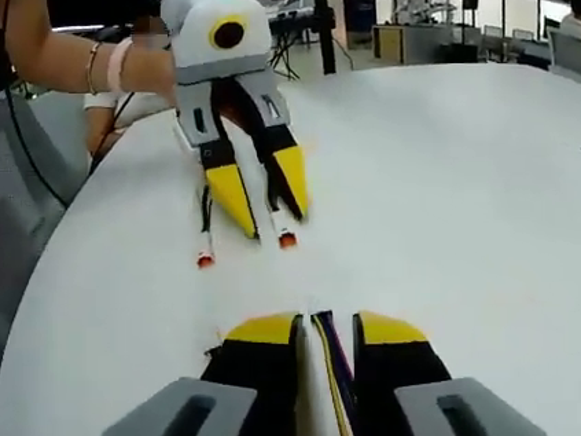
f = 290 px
Question: So how far away from us is the surface at 367,145 in this picture?
Answer: From where the picture was taken, the surface at 367,145 is about 27.0 centimetres away.

Question: At what distance from the camera does the surface at 464,263 appear?
Answer: Measured from the camera, the surface at 464,263 is 14.0 centimetres away.

Question: Guess how far the surface at 366,57 is from the lens.
Answer: The estimated depth of the surface at 366,57 from the camera is 457.7 centimetres.

Question: How far does the surface at 289,147 lie from the point of view of this shot?
Answer: Measured from the camera, the surface at 289,147 is 19.9 centimetres away.

Question: what is distance of the surface at 397,37 to the camera
Answer: The camera sees the surface at 397,37 at a depth of 392.6 centimetres.

Question: I want to know how far the surface at 289,147 is from the surface at 513,81.
Answer: A string stretched from the surface at 289,147 to the surface at 513,81 would measure 60.1 centimetres.

Question: depth from camera for the surface at 513,81
Answer: The camera is separated from the surface at 513,81 by 44.8 centimetres.

